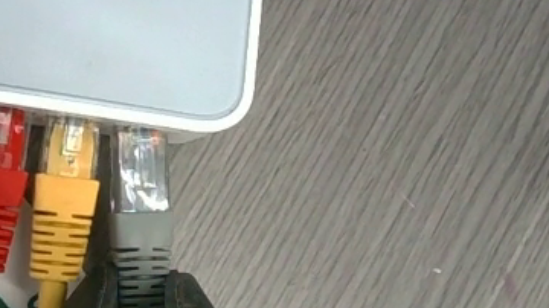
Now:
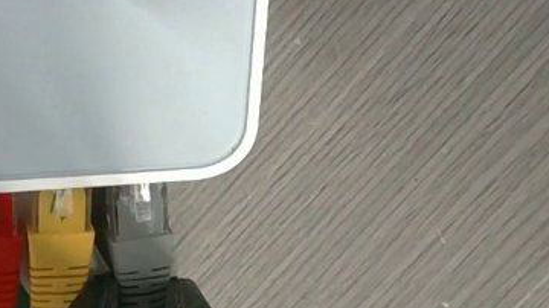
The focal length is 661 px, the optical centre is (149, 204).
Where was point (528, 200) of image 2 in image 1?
[482, 152]
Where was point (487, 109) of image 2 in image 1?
[409, 73]
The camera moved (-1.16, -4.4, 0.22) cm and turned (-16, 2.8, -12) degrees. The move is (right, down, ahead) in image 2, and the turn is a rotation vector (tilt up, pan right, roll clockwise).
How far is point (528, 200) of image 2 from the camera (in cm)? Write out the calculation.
In image 1: (482, 152)
Lens distortion: small
With the camera's turn undone = (482, 152) rotated by (16, -2.8, 12) degrees = (480, 33)
Disparity in y = 33 − 200 = -167 px
Pixels from centre = 33 − 204 = -171 px
Depth = (focal length × move down − pixels from centre × move ahead) / disparity = (661 × (-4.4) − (-171) × 0.22) / (-167) = (-2908.4 − (-37.62)) / (-167) = -2870.78 / (-167) = 17.2 cm
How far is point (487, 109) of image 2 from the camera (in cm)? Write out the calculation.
In image 1: (409, 73)
Lens distortion: small
With the camera's turn undone = (409, 73) rotated by (16, -2.8, 12) degrees = (436, -69)
Disparity in y = -69 − 109 = -178 px
Pixels from centre = -69 − 204 = -273 px
Depth = (focal length × move down − pixels from centre × move ahead) / disparity = (661 × (-4.4) − (-273) × 0.22) / (-178) = (-2908.4 − (-60.06)) / (-178) = -2848.34 / (-178) = 16.0 cm
